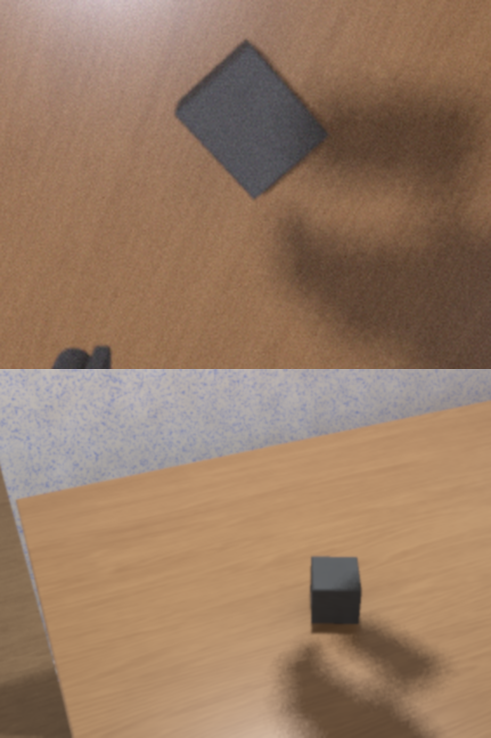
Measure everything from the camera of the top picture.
1. What's the depth of the block at x=249, y=120 in this frame?
[a] 321 mm [b] 566 mm
[a] 321 mm
2. Is the surface at x=361, y=157 less than 700 mm away from where the picture was taken?
[a] Yes [b] No
[a] Yes
3. Estimate the distance from the camera to the surface at x=333, y=300.
[a] 398 mm [b] 721 mm
[a] 398 mm
4. What depth would a depth sensor at the camera report for the surface at x=253, y=253?
[a] 185 mm [b] 43 mm [c] 387 mm [d] 89 mm
[c] 387 mm
5. At what distance from the camera does the surface at x=164, y=206 appear?
[a] 377 mm [b] 220 mm
[a] 377 mm
6. Please report the distance between the lens and the surface at x=482, y=216.
[a] 1833 mm [b] 843 mm [c] 388 mm
[c] 388 mm
7. The surface at x=361, y=157 to the block at x=249, y=120, how far?
[a] 176 mm [b] 84 mm
[b] 84 mm
8. Of the two, the surface at x=244, y=56 and the surface at x=481, y=211, which is closest to the camera?
[a] the surface at x=481, y=211 [b] the surface at x=244, y=56
[b] the surface at x=244, y=56
